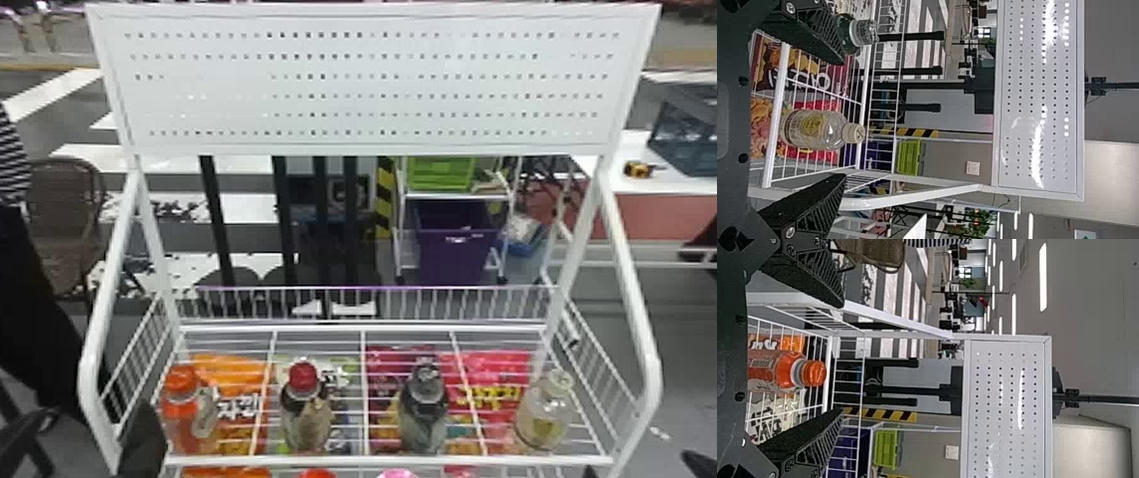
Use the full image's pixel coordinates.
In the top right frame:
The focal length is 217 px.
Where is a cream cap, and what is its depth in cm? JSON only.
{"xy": [854, 133], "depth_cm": 32.2}
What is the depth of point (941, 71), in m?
1.79
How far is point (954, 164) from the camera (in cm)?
213.4
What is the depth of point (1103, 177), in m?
1.82
